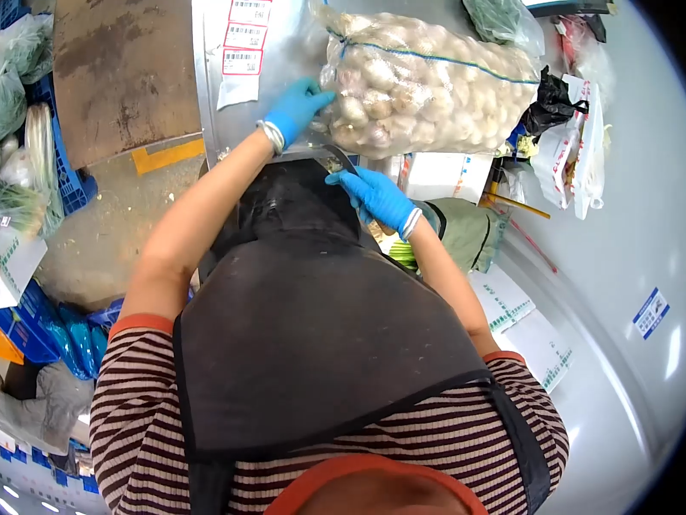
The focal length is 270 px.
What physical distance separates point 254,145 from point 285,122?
5.8 centimetres

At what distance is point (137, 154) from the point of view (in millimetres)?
887

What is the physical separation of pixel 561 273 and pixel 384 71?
215.0 centimetres

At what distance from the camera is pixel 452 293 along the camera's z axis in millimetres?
361

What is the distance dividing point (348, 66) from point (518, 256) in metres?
1.828

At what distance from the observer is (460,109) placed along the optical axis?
0.347 meters

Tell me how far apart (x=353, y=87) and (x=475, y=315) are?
375 millimetres

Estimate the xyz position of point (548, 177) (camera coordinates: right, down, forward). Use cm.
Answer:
(77.5, -28.7, 72.5)

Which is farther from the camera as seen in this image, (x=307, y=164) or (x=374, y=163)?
(x=374, y=163)

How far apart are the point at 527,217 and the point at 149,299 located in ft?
6.828

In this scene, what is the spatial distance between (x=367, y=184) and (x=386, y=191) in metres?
0.030

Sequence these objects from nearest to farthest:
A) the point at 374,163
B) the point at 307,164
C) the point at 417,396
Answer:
the point at 417,396
the point at 307,164
the point at 374,163

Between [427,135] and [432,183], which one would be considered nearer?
[427,135]

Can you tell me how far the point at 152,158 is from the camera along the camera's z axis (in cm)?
95.2

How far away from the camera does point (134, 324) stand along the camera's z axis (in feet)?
0.559

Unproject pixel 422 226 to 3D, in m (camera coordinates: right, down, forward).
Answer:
(0.113, -0.042, 0.361)

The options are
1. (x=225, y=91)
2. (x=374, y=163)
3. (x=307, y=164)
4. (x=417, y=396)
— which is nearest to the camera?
(x=417, y=396)

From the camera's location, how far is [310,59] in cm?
37.5

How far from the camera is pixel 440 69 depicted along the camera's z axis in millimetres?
293

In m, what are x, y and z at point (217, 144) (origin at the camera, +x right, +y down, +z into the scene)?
(-0.222, -0.206, 0.405)

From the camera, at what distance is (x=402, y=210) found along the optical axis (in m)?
0.369

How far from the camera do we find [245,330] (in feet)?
0.585
